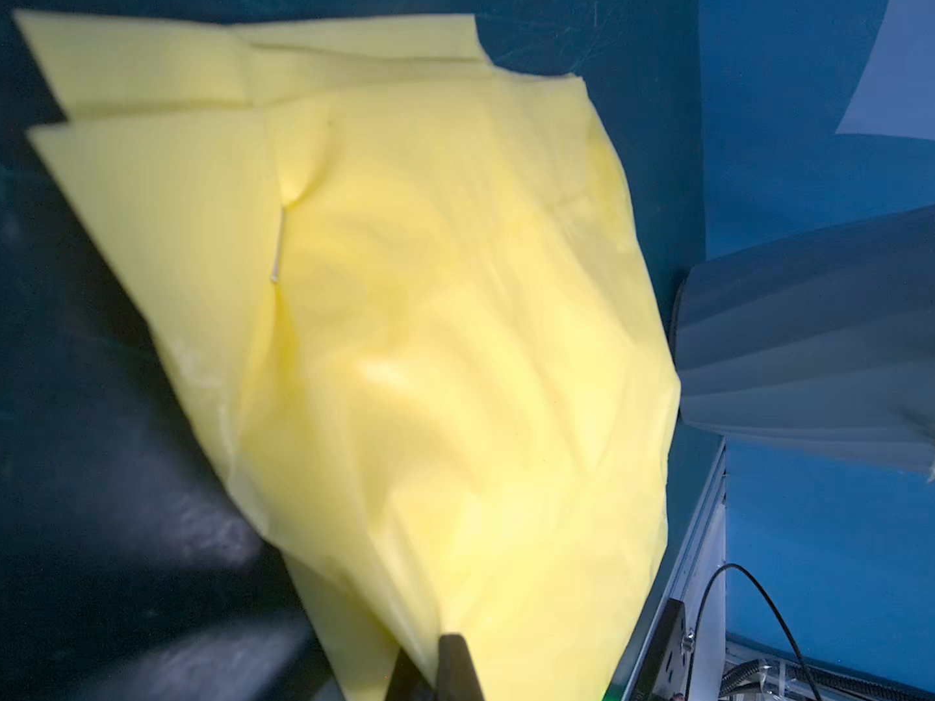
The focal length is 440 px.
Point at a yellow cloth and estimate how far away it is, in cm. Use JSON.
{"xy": [353, 206], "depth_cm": 8.0}
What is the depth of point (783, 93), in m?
0.29
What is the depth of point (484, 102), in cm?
10.7
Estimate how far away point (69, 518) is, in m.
0.06
